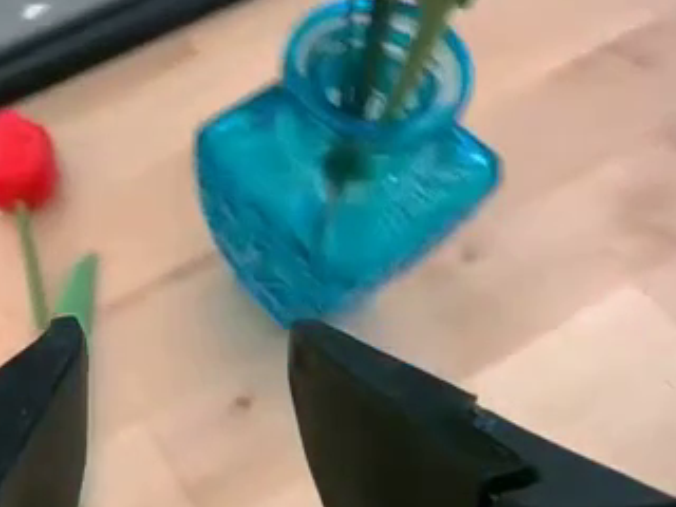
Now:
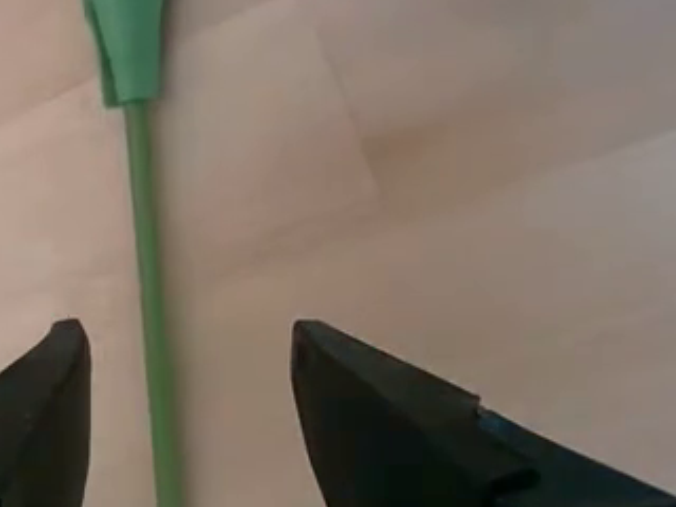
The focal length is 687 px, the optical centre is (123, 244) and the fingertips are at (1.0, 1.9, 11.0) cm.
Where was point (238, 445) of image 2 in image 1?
out of view
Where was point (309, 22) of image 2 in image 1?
[152, 434]
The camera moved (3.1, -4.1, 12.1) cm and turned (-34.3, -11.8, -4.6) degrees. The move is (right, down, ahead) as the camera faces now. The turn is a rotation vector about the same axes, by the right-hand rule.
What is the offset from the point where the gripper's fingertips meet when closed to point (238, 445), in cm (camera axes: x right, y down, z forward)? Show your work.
Match in image 1: out of view, so can't triangulate
Depth ≈ 12.5 cm
Right of the camera = (x - centre x) * depth / focal length = (238 - 123) * 12.5 / 687 = 2.1 cm
Down from the camera = (y - centre y) * depth / focal length = (445 - 244) * 12.5 / 687 = 3.7 cm
Offset = (right, down, depth) - fingertips = (2.1, 3.7, 12.5) - (1.0, 1.9, 11.0) = (1.1, 1.8, 1.5) cm
Between the fingers? no
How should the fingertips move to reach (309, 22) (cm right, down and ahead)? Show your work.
Match in image 1: (152, 434)
Lens distortion: small
Corrected for the turn = (152, 434) rotated by (34.3, 11.8, 4.6) degrees = (304, 16)
Parallax in y = 16 - 22 = -6 px, too small to triangulate
Depth ≈ 11.2 cm
Right of the camera = (x - centre x) * depth / focal length = (309 - 123) * 11.2 / 687 = 3.0 cm
Down from the camera = (y - centre y) * depth / focal length = (22 - 244) * 11.2 / 687 = -3.6 cm
Offset = (right, down, depth) - fingertips = (3.0, -3.6, 11.2) - (1.0, 1.9, 11.0) = (2.0, -5.5, 0.2) cm
Between the fingers? no
